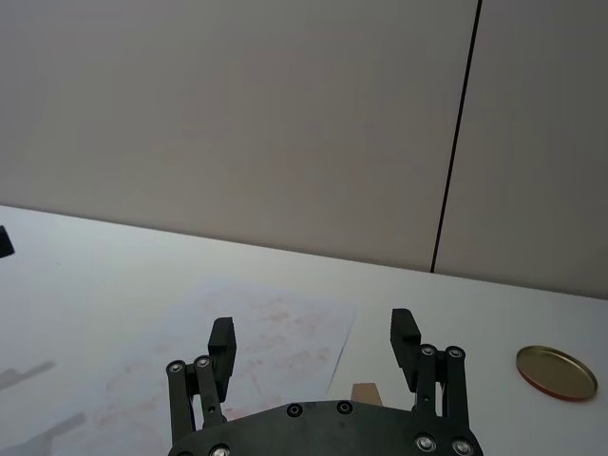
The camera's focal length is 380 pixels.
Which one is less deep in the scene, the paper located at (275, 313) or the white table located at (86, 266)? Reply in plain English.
It's the paper.

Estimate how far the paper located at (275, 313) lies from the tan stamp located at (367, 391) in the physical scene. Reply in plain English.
It's about 6.8 inches.

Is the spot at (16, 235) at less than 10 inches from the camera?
nope

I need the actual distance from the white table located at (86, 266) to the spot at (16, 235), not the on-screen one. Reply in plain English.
~7.2 inches

